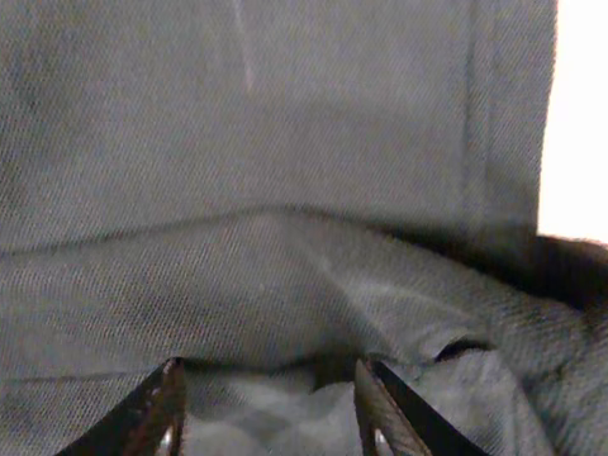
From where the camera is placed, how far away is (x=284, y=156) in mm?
102

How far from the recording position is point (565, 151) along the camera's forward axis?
0.354 ft

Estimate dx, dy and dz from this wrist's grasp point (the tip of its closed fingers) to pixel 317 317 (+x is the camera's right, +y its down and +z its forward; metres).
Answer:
(0.009, -0.011, 0.014)

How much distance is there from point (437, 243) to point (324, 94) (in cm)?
5.0

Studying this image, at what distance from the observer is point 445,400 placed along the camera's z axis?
4.53 inches

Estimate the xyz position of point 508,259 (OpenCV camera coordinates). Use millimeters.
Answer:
(56, 9, 115)

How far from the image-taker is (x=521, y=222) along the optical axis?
112 millimetres

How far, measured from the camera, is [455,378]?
0.11 meters

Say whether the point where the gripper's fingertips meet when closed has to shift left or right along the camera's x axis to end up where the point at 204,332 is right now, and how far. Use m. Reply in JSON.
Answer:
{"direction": "left", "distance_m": 0.020}

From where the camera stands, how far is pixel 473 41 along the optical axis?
0.325 ft

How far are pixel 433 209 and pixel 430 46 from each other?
40 millimetres

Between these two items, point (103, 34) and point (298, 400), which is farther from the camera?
point (298, 400)

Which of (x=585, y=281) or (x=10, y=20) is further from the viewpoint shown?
(x=585, y=281)

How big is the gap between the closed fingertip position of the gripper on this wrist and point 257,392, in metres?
0.02

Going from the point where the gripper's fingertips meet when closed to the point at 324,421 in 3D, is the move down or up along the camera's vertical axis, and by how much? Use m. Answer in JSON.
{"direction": "down", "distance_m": 0.021}

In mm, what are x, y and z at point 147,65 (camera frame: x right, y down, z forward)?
(-36, -38, 93)

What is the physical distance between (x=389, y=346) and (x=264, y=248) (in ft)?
0.14

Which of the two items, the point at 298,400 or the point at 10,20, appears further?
the point at 298,400

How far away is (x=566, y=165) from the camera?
0.357 feet

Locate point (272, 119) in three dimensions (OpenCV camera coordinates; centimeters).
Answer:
(-0.8, -2.6, 10.0)

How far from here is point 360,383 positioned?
0.10m

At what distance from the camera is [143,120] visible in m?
0.10

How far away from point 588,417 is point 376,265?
6.6 centimetres

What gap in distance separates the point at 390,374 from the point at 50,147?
0.302 feet

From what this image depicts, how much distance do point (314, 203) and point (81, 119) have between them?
60 millimetres
